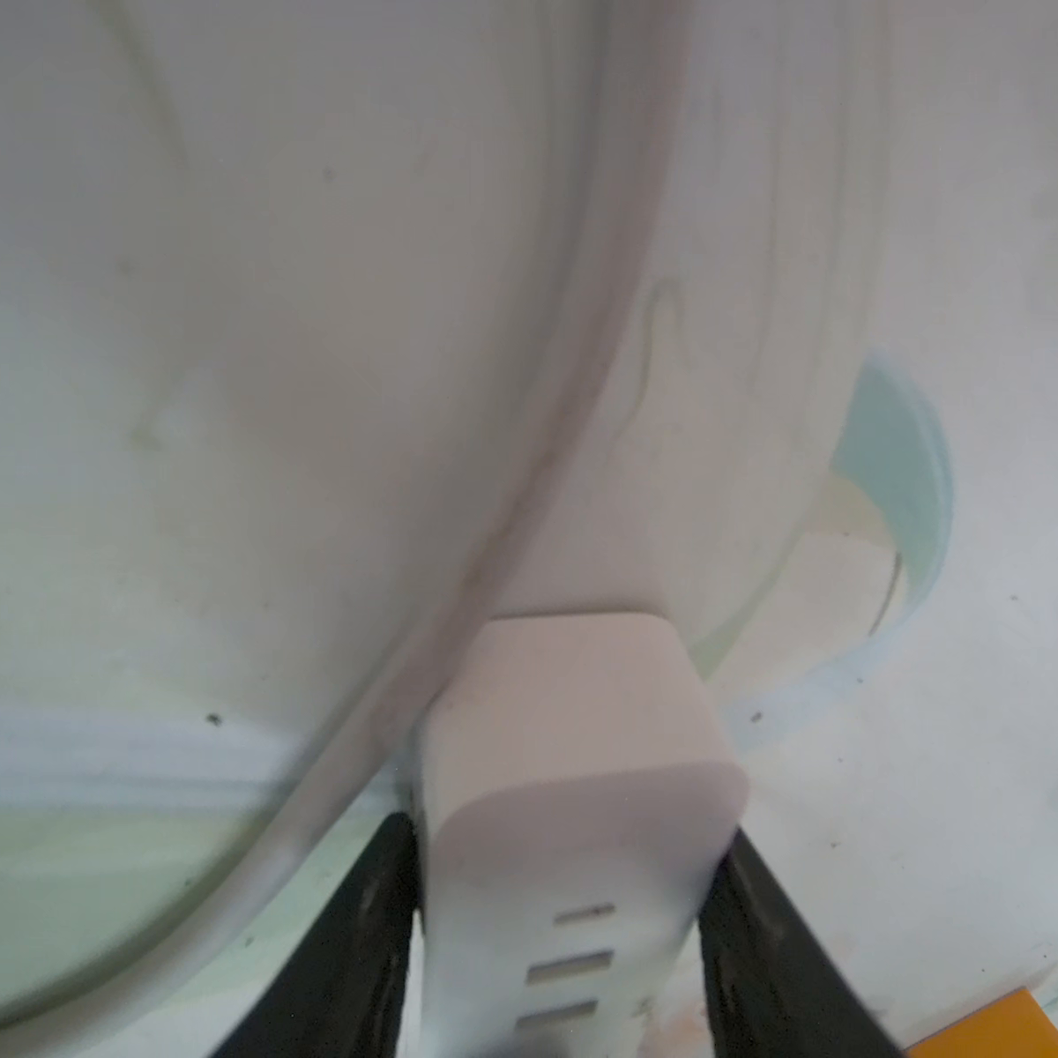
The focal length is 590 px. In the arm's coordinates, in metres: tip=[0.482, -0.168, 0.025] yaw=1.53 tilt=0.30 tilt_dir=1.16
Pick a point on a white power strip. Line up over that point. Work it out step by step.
White power strip: pixel (582, 777)
Spot straight below the gripper: (561, 847)
Offset right in the picture ≈ 0.000 m
Offset up in the picture ≈ 0.035 m
Picture right, in the arm's axes = (cos(yaw), sin(yaw)) = (cos(1.53), sin(1.53)) = (0.041, 0.999)
Picture up, in the arm's axes = (-sin(yaw), cos(yaw)) = (-0.999, 0.041)
Move = offset right · picture right + offset up · picture up = 0.000 · (0.041, 0.999) + 0.035 · (-0.999, 0.041) = (-0.035, 0.001) m
Goal = tip + move = (0.482, -0.168) + (-0.035, 0.001) = (0.447, -0.167) m
Length of the move = √((-0.035)² + 0.001²) = 0.035 m
Lined up already (within 0.02 m)? 0.035 ≥ 0.02, so no
